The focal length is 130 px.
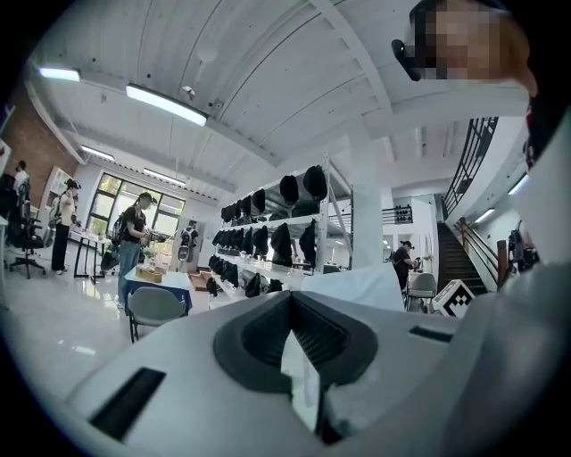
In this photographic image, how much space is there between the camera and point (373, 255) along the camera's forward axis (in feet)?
2.991

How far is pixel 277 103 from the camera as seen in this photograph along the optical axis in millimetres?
1319

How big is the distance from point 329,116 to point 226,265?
2285 millimetres

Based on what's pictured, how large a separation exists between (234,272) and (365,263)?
4.120 feet

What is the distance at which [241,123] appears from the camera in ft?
5.375

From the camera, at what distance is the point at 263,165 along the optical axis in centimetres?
261.5

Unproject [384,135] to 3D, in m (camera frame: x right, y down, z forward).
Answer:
(1.149, -1.056, 1.193)

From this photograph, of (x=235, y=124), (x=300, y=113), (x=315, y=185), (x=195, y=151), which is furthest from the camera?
(x=195, y=151)

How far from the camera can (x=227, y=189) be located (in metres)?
3.536

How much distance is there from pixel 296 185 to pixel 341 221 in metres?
0.448

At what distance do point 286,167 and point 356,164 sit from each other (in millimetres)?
1248

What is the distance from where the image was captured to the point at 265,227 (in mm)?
1162

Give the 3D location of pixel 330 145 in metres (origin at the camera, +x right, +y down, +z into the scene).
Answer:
(0.573, -1.043, 1.576)

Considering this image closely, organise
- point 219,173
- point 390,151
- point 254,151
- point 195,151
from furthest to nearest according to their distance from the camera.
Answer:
point 390,151 → point 219,173 → point 195,151 → point 254,151

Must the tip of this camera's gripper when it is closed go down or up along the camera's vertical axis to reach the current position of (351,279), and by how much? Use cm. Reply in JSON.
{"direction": "down", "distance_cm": 5.9}

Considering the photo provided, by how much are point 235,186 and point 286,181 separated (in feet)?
10.080

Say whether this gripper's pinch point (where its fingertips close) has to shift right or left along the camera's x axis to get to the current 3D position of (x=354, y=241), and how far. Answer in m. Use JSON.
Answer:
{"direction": "right", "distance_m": 0.550}

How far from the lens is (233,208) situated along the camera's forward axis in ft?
5.726

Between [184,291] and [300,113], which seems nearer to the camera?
[184,291]

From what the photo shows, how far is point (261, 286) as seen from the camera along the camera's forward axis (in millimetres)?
1034

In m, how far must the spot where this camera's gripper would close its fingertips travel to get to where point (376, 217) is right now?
1.124

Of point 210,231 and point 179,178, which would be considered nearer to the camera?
point 179,178

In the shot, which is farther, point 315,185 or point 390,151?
point 390,151

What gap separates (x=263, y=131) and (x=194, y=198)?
11.854ft

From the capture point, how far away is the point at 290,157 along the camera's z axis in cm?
207.3

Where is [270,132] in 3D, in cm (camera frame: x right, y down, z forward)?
(-24.4, -139.7, 178.7)

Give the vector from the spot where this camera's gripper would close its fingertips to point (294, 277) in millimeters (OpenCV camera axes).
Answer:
(47, 308, 786)
